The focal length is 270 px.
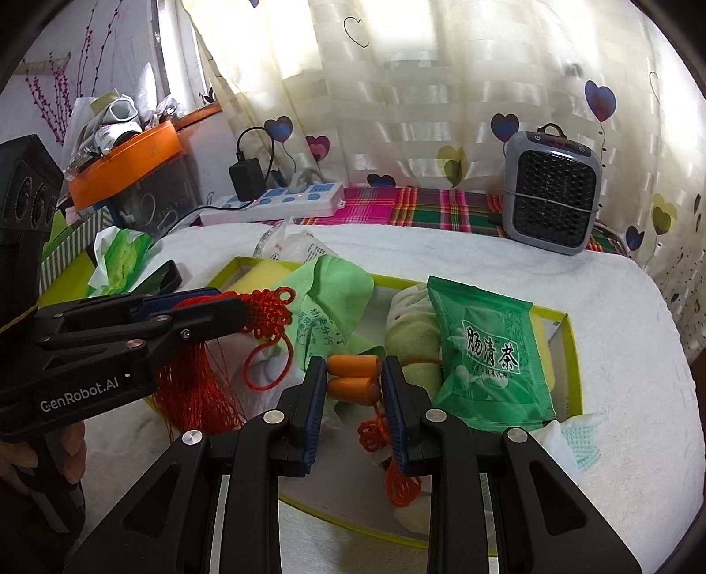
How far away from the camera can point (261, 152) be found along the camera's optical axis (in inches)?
15.64

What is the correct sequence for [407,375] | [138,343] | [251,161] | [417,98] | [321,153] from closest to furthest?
[138,343], [407,375], [417,98], [251,161], [321,153]

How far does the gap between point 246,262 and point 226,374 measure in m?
0.119

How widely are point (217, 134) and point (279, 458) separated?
576 millimetres

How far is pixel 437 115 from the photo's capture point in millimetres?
312

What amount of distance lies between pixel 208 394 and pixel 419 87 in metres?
0.422

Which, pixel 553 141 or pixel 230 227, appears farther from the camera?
pixel 230 227

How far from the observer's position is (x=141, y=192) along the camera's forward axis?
39.2cm

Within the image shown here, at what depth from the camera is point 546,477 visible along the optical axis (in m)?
0.045

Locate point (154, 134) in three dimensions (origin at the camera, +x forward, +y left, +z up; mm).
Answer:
(337, 361, 299)

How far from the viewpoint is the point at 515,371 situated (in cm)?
11.3

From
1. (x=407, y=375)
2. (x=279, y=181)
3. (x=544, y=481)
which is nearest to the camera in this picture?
(x=544, y=481)

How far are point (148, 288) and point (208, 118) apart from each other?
38.6cm

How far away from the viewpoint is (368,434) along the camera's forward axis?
0.111 meters

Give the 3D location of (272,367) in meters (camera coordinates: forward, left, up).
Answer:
(0.156, 0.047, -0.042)

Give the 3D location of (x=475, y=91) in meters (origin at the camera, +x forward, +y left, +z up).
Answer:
(0.260, -0.168, 0.277)

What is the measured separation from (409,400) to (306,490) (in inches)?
3.60

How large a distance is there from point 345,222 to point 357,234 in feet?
0.175

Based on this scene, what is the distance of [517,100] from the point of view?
0.239 metres

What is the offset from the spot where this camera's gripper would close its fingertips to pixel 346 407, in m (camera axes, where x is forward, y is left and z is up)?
(0.024, 0.004, -0.030)

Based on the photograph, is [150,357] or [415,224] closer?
[150,357]

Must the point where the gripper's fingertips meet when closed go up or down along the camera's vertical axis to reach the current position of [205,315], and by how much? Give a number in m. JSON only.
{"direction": "up", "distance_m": 0.028}

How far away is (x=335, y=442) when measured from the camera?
0.457ft

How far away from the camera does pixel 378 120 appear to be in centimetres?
33.8

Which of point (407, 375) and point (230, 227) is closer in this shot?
point (407, 375)

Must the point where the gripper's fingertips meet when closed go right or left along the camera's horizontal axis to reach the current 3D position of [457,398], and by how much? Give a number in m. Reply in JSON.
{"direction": "right", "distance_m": 0.043}

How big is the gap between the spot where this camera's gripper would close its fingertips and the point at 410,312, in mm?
49
